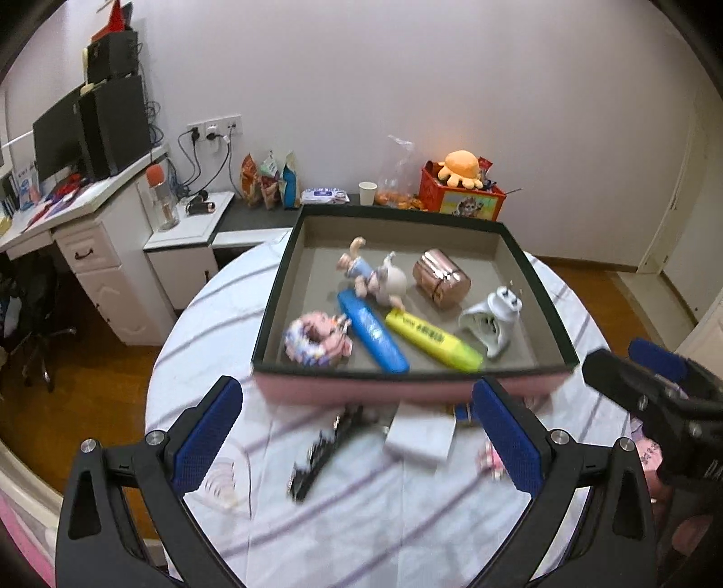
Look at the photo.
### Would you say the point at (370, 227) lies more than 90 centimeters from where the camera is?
No

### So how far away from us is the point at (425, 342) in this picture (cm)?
~25.3 centimeters

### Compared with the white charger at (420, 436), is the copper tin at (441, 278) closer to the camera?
No

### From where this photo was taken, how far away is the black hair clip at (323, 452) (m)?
~0.185 meters

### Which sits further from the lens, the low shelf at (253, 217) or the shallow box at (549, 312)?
The low shelf

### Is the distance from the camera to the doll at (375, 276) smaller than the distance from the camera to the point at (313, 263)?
Yes

